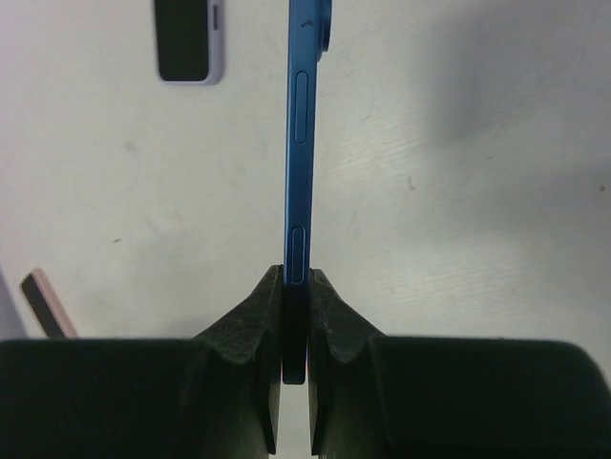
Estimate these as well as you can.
Depth-wise, the surface at (535, 426) or the phone at (301, 142): which comes first?
Answer:
The surface at (535, 426)
Tell me if the surface at (362, 309) is nearer to the camera than 180 millimetres.
Answer:
No
I'd like to know the distance between the surface at (535, 426) and the phone at (301, 142).
Answer:
About 85 millimetres
Please tell me the depth of the surface at (87, 53) as seen from the camera.
Answer:
About 414 millimetres
how far away is the surface at (43, 299) from the camera in this shot
Answer:
About 597 millimetres
What's the depth to the surface at (208, 34)?
Answer:
About 316 millimetres
